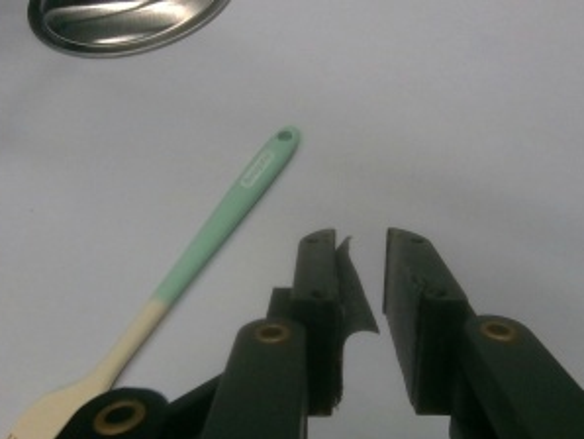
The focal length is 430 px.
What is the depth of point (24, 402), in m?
0.172
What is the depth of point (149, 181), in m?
0.223
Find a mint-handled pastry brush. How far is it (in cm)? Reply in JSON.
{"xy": [42, 422], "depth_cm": 16.0}
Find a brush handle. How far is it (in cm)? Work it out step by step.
Pixel: (273, 157)
Opposite edges: (95, 381), (295, 129)
Size in pixels = √((295 - 95)² + (381 - 129)²) = 322 px
Actual size ≈ 15.0 cm
Depth = focal length × actual size / size in pixels = 430 × 15.0 / 322 = 20.0 cm
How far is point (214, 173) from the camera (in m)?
0.223
